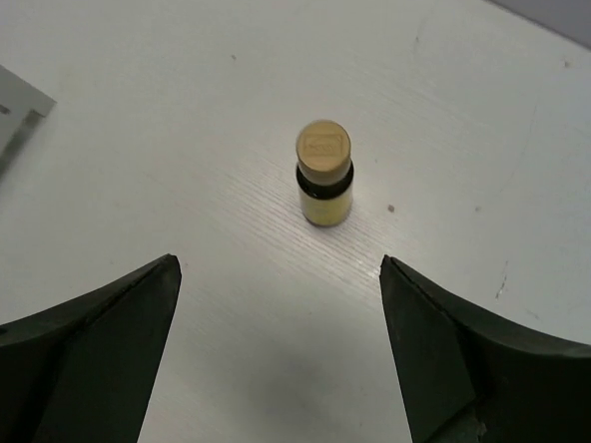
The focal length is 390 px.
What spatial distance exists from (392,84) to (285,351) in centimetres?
25.8

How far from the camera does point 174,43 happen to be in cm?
38.8

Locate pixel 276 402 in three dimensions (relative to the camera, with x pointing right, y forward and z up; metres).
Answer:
(-0.016, 0.326, -0.152)

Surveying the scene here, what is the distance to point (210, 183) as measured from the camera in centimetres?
36.2

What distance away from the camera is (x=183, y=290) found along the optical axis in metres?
0.35

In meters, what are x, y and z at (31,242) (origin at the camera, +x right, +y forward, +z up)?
(-0.252, 0.369, -0.021)

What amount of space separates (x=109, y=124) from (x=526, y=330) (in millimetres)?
396

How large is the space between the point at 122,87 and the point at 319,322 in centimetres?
29.7

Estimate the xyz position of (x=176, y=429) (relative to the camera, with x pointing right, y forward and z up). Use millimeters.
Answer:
(-102, 330, -177)

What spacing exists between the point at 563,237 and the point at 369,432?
22.9 cm

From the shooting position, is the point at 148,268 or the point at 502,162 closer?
the point at 148,268

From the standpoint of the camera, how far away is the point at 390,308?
5.35 inches

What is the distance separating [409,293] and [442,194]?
249 mm

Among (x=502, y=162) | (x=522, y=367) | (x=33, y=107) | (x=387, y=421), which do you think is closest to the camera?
(x=522, y=367)

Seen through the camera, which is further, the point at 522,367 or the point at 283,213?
the point at 283,213

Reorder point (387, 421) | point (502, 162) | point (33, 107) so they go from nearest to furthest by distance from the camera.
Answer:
1. point (387, 421)
2. point (502, 162)
3. point (33, 107)

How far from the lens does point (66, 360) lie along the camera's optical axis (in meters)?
0.08

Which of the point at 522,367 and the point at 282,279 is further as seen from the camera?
the point at 282,279

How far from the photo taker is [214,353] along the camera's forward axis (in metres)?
0.34

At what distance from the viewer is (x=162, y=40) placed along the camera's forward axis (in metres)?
0.39

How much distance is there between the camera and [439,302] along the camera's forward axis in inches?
3.93

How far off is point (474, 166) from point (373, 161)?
8.8 centimetres

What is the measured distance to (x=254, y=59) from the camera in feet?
1.24
